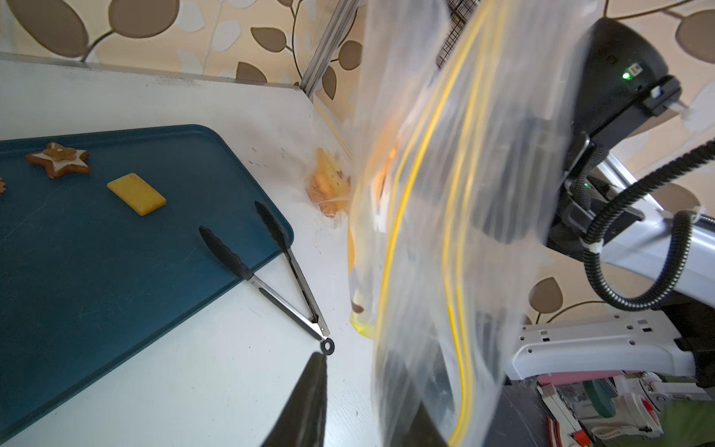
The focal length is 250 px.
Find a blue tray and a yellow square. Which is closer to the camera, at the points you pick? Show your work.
Blue tray: pixel (108, 273), depth ≈ 27.5 cm
Yellow square: pixel (135, 191), depth ≈ 32.5 cm
Depths: 27.5 < 32.5
Closer: blue tray
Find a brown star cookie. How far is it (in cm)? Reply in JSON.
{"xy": [60, 159], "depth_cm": 29.2}
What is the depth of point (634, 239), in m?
0.212
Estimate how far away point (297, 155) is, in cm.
58.1
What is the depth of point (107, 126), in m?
0.362
